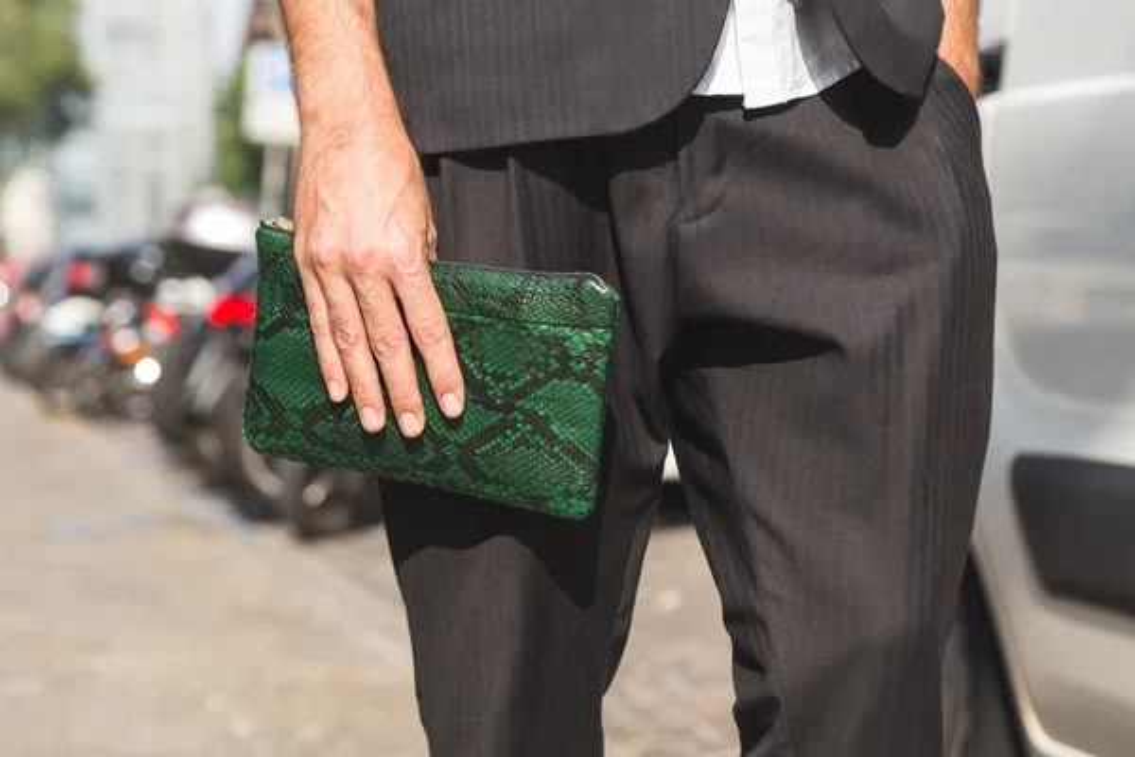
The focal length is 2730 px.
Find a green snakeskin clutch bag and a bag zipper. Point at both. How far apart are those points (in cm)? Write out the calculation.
Green snakeskin clutch bag: pixel (502, 375), depth ≈ 166.0 cm
Bag zipper: pixel (587, 277), depth ≈ 161.9 cm
Gap across the image ≈ 7.8 cm
Depth gap = 166.0 - 161.9 = 4.1 cm
Distance = √(gap across the image² + depth gap²) = √(7.8² + 4.1²) = 8.8 cm
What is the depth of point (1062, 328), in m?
2.386
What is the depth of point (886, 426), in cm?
163.5
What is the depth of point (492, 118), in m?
1.674
